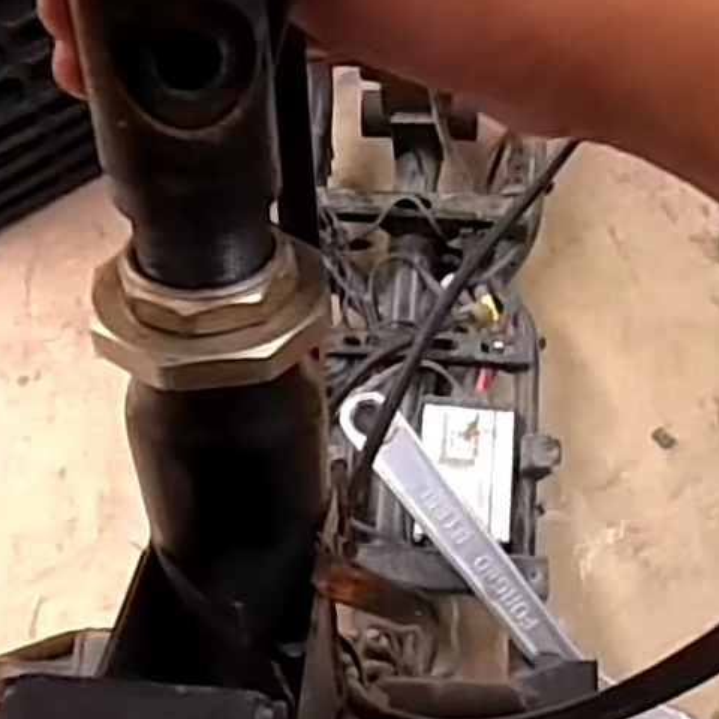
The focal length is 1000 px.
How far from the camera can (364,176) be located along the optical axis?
0.995 m

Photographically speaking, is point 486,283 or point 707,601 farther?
point 486,283

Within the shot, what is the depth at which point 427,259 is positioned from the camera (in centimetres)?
85.4

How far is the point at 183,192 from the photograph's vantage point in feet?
0.543

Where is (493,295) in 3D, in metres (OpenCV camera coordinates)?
(0.112, -0.051, 0.825)

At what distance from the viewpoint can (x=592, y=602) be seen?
30.12 inches

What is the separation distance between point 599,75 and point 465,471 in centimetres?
57.9

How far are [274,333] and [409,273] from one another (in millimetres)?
680

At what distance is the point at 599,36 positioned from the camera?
0.172 m

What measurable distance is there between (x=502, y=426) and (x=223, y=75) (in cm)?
61.5

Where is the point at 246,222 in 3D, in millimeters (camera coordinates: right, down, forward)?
(-20, -24, 181)

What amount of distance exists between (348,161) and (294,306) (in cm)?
81.5

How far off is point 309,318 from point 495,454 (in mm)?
574

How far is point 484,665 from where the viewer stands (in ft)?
2.403

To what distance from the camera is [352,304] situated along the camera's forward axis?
2.762 ft

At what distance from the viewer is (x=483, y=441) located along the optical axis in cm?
74.8

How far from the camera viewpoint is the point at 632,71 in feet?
0.580

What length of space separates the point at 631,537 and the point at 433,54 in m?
0.667

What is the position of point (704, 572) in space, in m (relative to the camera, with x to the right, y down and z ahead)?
(0.274, 0.169, 0.772)
